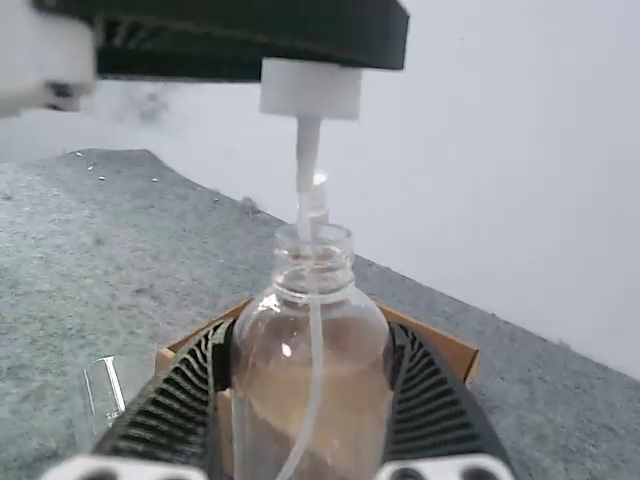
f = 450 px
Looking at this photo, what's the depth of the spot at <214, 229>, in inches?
23.3 in
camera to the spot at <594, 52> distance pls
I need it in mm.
398 mm
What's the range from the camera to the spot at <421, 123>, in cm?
49.9 cm
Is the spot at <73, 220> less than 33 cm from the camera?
nope
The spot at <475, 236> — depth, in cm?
50.7 cm
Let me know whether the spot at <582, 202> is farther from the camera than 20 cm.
yep
